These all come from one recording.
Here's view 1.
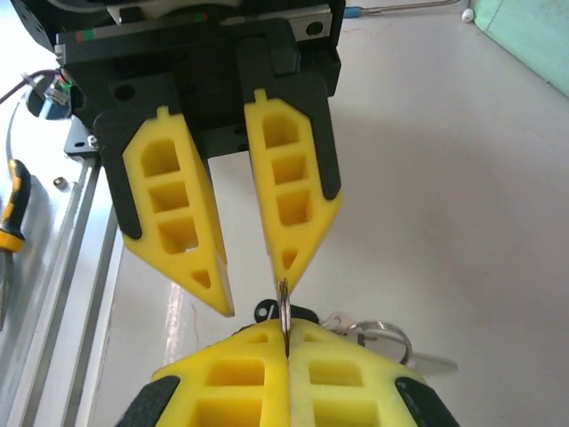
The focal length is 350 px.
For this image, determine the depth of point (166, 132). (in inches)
~4.1 inches

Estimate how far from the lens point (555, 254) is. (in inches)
~10.3 inches

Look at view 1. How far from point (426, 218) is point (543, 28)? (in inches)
~8.6 inches

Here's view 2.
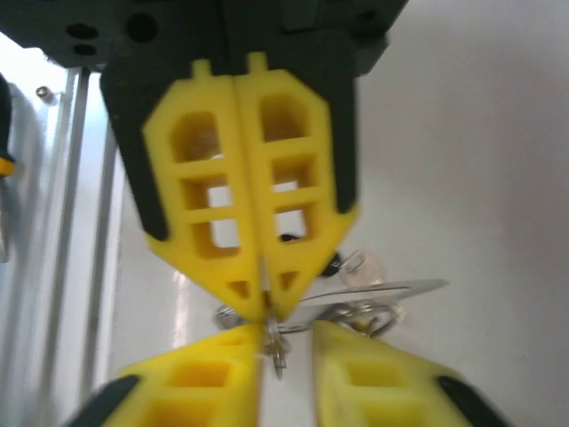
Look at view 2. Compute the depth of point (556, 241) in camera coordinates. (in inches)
~9.0 inches

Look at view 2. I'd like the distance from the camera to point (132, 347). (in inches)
~9.4 inches

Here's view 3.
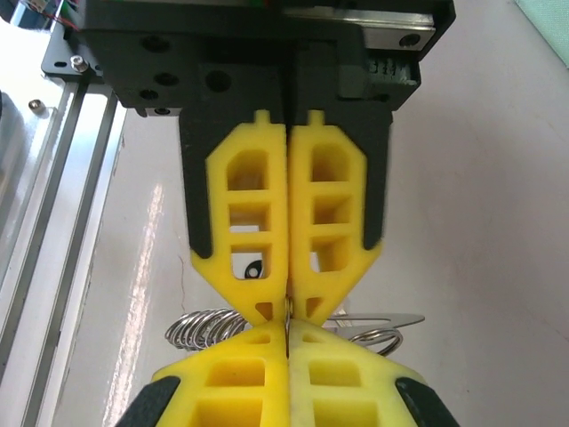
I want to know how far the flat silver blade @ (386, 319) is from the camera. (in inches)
~9.7 inches

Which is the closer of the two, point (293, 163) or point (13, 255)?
Point (293, 163)

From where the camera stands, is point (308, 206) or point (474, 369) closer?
Point (308, 206)

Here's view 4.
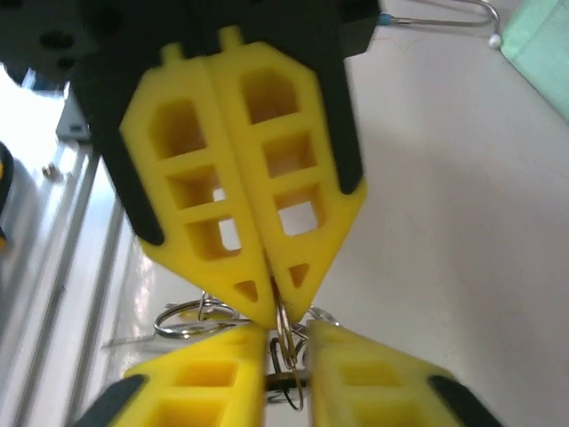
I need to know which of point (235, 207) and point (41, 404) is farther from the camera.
Point (41, 404)

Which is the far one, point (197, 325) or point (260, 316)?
Point (197, 325)

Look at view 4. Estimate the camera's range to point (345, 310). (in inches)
~9.9 inches

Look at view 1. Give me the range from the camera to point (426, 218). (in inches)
~11.2 inches

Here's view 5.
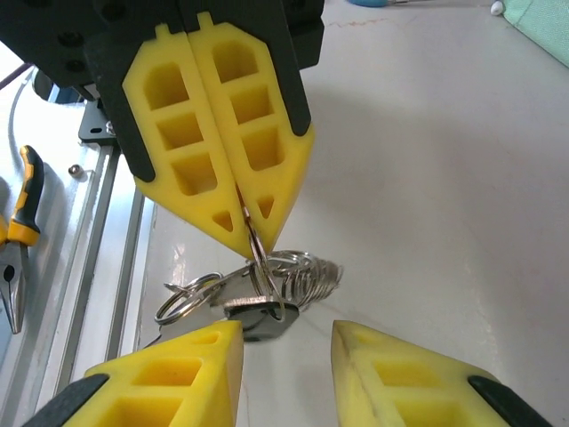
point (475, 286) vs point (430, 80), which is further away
Point (430, 80)

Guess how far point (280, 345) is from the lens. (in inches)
~9.2 inches

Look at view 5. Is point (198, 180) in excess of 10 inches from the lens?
No

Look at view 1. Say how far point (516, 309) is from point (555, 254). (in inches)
~2.2 inches

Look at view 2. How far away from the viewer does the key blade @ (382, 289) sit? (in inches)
~9.1 inches

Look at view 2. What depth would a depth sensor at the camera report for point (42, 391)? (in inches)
~9.3 inches

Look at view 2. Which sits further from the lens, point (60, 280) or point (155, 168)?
Point (60, 280)

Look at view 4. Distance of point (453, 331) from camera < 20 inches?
Yes

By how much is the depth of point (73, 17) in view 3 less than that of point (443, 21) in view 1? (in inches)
3.5 inches

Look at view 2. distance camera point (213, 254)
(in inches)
~3.3 inches

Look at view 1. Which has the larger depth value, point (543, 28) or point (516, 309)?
Point (543, 28)

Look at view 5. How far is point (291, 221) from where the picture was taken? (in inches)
~10.9 inches

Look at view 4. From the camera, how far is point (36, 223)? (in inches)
~10.3 inches

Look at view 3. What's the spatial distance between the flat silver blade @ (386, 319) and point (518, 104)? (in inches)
~9.3 inches

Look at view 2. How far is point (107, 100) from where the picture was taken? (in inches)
~2.8 inches

